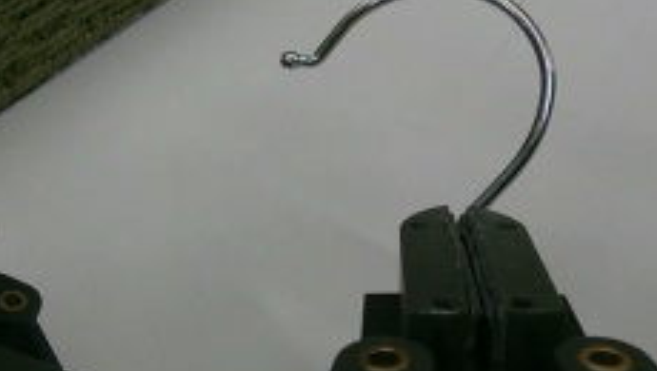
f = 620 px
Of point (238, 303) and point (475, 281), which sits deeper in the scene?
point (238, 303)
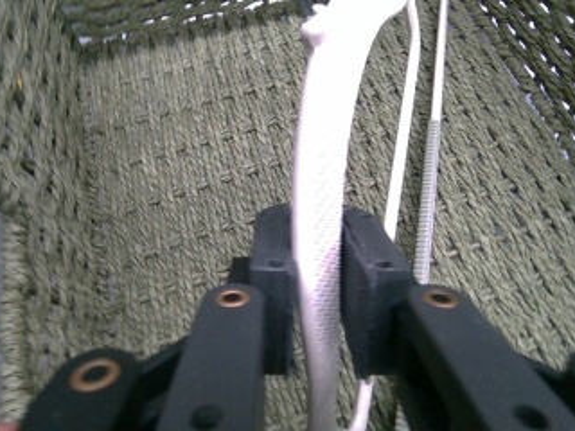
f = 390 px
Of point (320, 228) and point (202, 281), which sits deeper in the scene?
point (202, 281)
